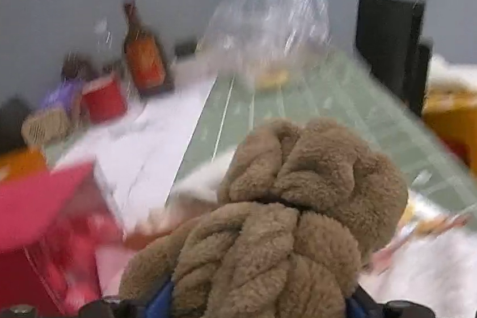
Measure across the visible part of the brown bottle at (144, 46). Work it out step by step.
True size ≈ 8.8 cm
Edges: (123, 54), (158, 42)
Apparent size = sqrt((158 - 123)^2 + (54 - 42)^2) = 37 px
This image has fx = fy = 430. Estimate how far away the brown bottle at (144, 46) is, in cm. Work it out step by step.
Distance from the camera = focal length * true size / apparent size = 430 * 8.8 / 37 = 102.3 cm
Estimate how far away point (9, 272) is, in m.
0.222
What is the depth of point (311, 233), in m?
0.122
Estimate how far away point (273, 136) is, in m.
0.153
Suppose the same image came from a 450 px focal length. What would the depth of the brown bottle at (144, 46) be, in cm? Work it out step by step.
Distance from the camera = focal length * true size / apparent size = 450 * 8.8 / 37 = 107.0 cm
